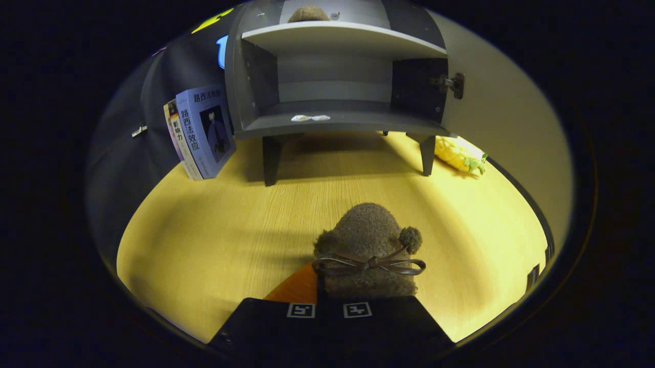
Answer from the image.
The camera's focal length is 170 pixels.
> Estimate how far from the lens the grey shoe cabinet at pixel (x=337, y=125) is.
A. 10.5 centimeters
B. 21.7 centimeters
B
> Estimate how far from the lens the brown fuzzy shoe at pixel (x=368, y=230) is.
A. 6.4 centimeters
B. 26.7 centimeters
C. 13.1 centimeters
C
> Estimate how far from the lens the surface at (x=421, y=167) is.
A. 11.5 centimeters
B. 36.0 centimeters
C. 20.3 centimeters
B
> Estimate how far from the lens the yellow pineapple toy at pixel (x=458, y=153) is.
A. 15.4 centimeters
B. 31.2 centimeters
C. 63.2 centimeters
B
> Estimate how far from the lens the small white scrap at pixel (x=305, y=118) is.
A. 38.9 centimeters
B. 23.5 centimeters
B
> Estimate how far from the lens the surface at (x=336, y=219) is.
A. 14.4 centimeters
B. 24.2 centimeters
B
